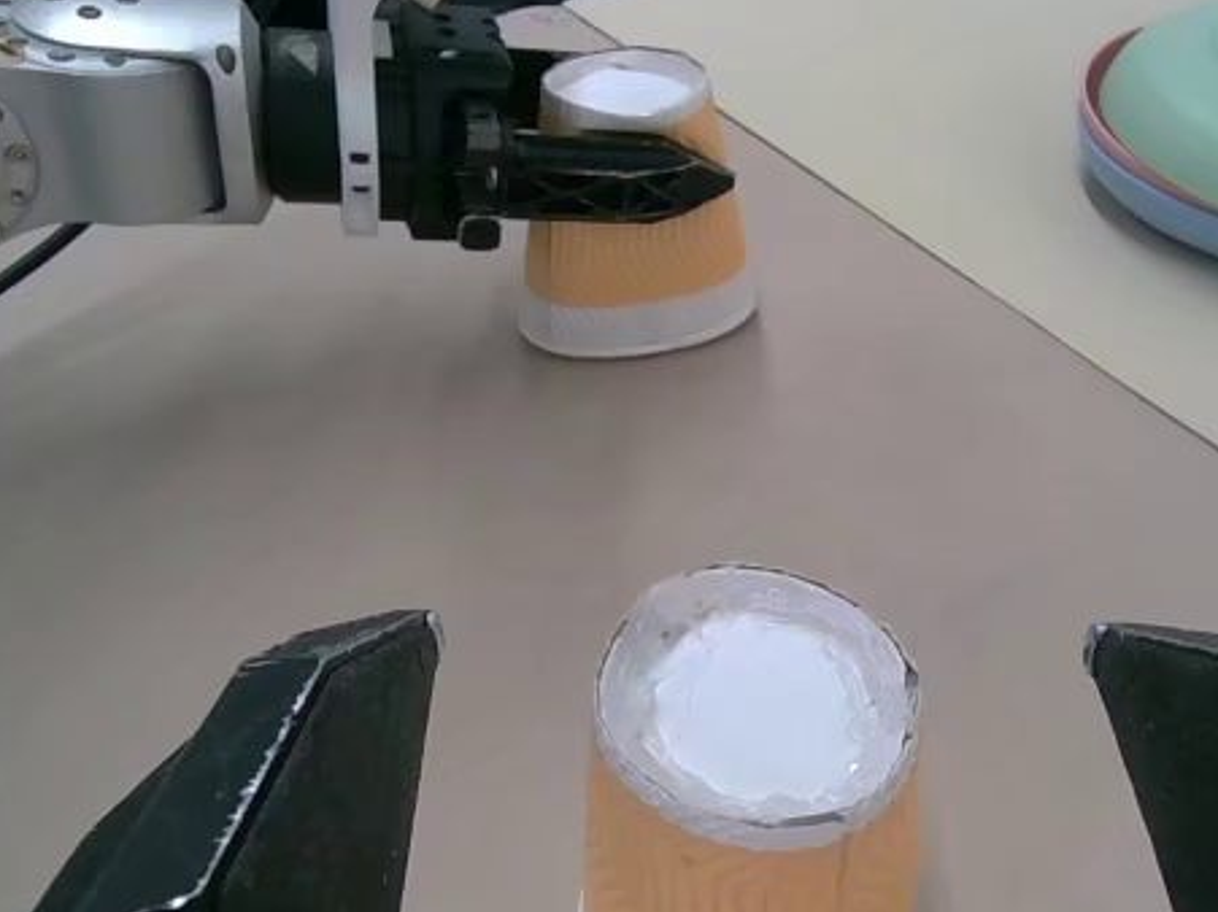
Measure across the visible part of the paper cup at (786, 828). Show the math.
True size ≈ 5.9 cm
Endpoints: (591, 817), (920, 836)
Apparent size = √((920 - 591)² + (836 - 817)²) = 330 px
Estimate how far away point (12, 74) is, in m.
0.268
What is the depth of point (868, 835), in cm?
17.6
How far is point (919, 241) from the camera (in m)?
0.446
